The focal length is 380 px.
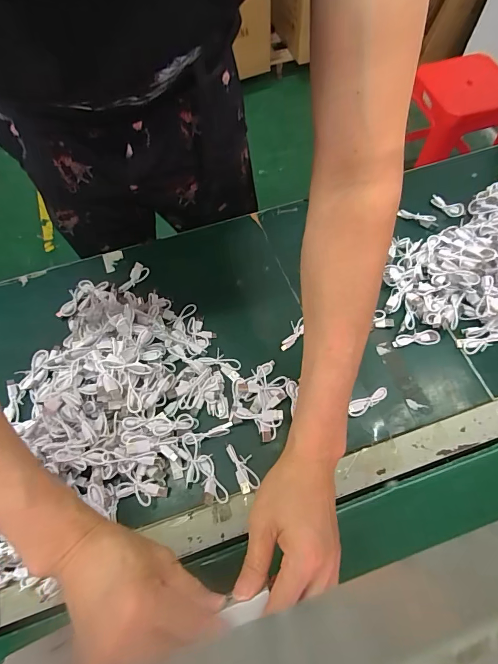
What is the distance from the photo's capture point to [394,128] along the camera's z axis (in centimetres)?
29.5

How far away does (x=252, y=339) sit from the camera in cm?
52.6

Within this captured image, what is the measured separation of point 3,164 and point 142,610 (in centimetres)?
233.3

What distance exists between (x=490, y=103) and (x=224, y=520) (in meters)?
1.844

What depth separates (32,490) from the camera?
30.1 cm

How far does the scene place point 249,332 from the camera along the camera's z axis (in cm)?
53.1

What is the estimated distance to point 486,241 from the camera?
20.83 inches

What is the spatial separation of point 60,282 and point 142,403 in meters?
0.277

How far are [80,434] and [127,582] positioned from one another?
18.8cm

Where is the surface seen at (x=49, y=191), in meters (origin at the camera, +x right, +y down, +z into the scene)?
(-0.323, -0.226, 0.611)

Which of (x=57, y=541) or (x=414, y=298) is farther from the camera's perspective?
(x=414, y=298)

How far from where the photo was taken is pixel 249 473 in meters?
0.442

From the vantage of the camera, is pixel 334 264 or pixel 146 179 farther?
pixel 146 179

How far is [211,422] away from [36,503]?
21.4 centimetres

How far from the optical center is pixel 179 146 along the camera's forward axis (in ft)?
1.863

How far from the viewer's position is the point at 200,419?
475mm

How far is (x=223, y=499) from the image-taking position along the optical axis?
0.436 meters

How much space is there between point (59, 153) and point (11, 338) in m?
0.279

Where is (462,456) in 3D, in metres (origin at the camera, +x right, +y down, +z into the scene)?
(0.262, 0.153, 0.464)

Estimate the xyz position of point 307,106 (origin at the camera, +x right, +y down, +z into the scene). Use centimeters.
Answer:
(30.5, -117.1, 196.2)

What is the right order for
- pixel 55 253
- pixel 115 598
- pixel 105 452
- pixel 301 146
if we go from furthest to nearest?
1. pixel 301 146
2. pixel 55 253
3. pixel 105 452
4. pixel 115 598

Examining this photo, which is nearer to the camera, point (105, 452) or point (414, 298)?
point (105, 452)

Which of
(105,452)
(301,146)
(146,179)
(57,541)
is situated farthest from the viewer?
(301,146)
